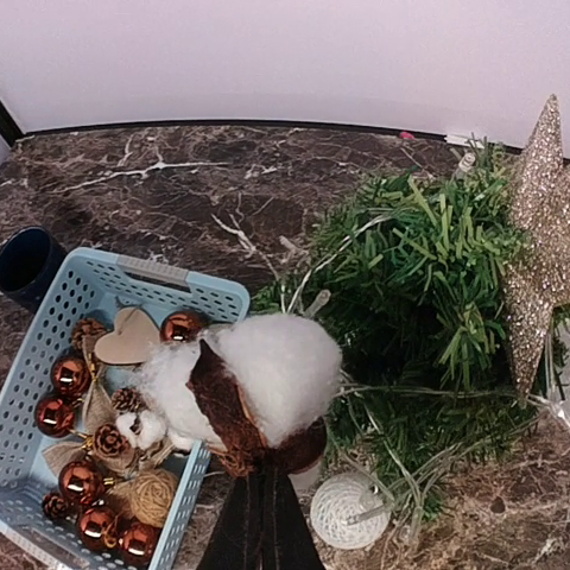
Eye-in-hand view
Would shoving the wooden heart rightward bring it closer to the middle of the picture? Yes
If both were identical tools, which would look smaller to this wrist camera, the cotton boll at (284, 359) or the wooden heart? The wooden heart
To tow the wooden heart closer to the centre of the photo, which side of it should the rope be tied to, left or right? Right
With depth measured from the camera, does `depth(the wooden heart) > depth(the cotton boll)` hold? Yes
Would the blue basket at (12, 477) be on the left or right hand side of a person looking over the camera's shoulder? Left
